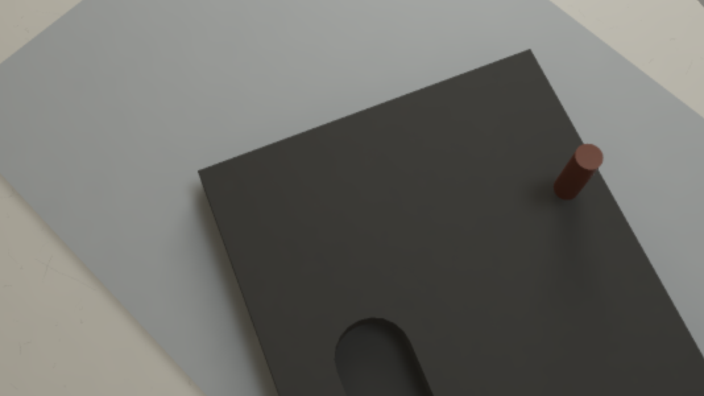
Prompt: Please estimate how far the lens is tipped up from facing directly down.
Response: about 19 deg

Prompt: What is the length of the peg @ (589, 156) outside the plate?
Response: about 1.4 in

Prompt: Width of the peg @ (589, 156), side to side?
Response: about 0.4 in

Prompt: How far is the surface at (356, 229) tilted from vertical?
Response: about 90 deg

